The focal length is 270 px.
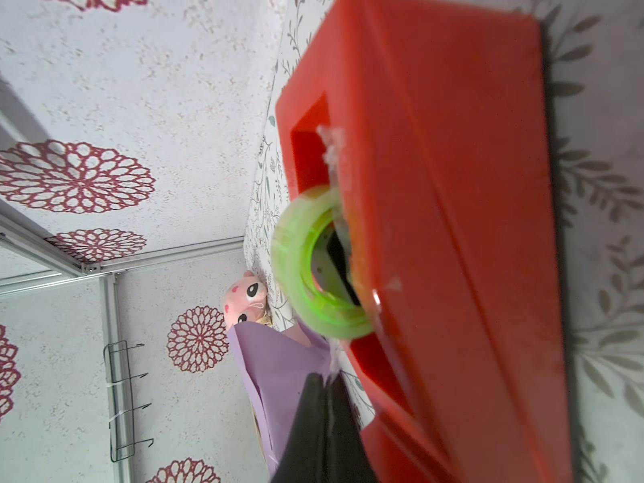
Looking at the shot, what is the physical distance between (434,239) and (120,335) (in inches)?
35.38

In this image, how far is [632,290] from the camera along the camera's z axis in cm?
7.0

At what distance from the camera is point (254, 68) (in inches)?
13.70

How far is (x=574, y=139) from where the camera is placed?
7.5 centimetres

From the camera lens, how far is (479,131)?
65 millimetres

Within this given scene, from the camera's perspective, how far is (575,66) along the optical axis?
2.83 inches

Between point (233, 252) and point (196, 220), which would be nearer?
point (196, 220)

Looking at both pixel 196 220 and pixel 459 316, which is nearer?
pixel 459 316

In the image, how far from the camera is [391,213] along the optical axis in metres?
0.058

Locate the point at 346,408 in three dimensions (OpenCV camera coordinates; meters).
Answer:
(0.007, 0.043, 0.076)

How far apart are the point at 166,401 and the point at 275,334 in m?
0.654

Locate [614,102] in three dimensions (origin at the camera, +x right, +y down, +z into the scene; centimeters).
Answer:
(7.5, -3.3, 6.7)

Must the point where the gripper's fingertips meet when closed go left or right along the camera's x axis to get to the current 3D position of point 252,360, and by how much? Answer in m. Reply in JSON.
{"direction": "left", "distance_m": 0.065}

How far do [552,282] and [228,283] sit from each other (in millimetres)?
873

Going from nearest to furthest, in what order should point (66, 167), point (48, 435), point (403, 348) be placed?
point (403, 348), point (66, 167), point (48, 435)

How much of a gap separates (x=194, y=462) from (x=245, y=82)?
2.754 feet

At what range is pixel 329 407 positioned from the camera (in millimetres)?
76

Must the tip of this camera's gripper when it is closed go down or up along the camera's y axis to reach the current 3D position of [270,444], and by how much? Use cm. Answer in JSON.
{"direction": "down", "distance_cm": 11.5}

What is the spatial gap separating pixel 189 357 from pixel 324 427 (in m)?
0.834

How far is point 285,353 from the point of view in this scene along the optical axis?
0.870 ft

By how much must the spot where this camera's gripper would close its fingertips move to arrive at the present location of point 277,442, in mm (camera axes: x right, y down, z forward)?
(-37, 107, 132)

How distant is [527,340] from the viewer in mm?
75

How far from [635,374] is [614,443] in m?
0.023

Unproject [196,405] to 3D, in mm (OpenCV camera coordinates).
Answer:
(-339, 413, 745)

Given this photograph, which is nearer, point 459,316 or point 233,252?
point 459,316

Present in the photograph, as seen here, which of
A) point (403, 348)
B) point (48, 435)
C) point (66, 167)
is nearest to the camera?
point (403, 348)

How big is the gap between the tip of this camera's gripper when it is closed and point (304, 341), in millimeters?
216
